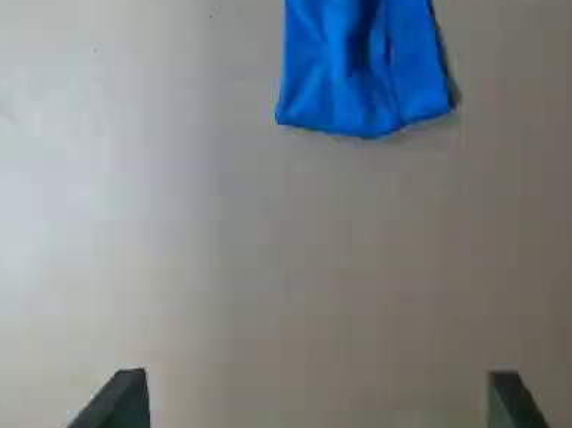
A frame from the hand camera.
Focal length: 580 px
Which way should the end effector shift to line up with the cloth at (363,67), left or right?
Right.
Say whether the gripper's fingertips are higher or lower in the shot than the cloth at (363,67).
Lower.
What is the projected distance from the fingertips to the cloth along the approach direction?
0.390 m.
